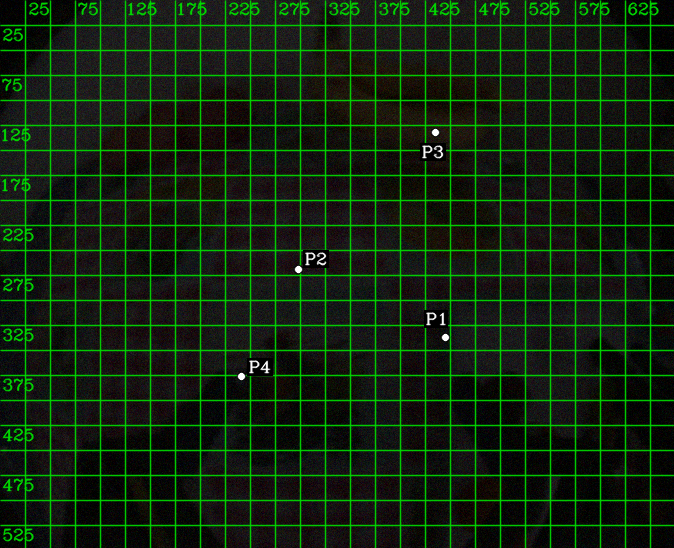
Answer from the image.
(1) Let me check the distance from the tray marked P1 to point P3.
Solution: roughly 15.3 cm
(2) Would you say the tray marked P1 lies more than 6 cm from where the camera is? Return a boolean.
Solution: true
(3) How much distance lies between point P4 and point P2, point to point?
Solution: Just about 8.0 cm.
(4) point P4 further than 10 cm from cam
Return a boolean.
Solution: true
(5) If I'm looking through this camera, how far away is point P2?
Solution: Roughly 17.2 cm from the viewpoint.
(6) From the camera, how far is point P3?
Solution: Estimated at 16.2 cm.
